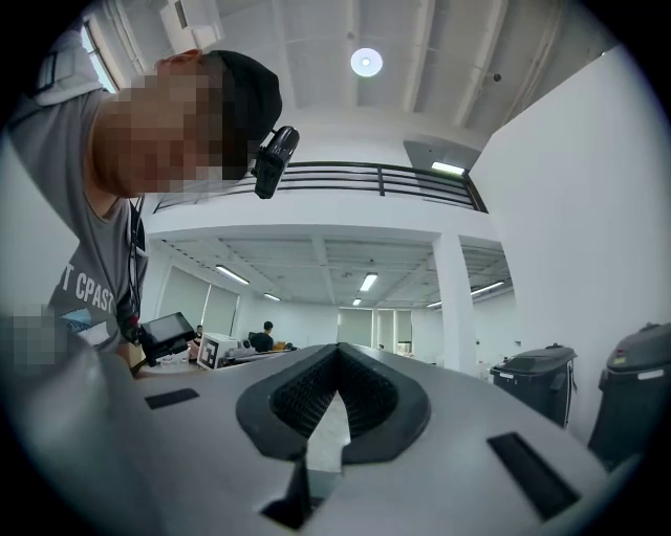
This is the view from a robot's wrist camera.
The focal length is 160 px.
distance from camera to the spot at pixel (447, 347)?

1.041m

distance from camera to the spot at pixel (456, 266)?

1.147m

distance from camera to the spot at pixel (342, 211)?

1.189m

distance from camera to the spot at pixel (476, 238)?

1.183m

